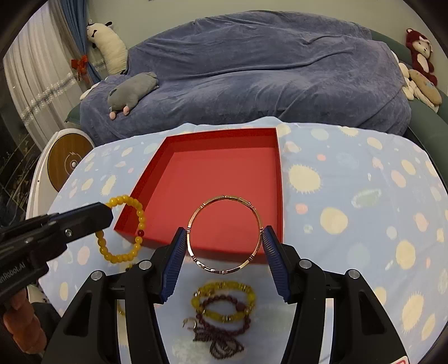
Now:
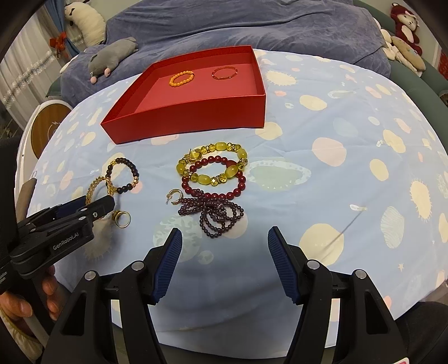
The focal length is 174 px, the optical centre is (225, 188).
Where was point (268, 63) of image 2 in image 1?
[292, 150]
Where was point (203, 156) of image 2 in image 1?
[216, 292]
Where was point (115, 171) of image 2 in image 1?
hidden
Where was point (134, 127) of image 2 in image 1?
[148, 243]
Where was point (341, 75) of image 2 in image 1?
[368, 160]
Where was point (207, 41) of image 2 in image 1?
[227, 89]
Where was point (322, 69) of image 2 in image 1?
[349, 153]
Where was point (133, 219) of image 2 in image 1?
hidden
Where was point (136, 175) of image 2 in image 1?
hidden
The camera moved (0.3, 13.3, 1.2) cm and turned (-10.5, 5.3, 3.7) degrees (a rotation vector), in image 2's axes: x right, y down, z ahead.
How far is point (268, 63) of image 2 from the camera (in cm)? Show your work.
In image 1: (292, 150)
Lens distortion: too large to triangulate
Depth by eye ≈ 30.2 cm
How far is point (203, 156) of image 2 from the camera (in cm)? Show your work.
In image 1: (216, 292)
Lens distortion: too large to triangulate
Depth by eye ≈ 20.2 cm
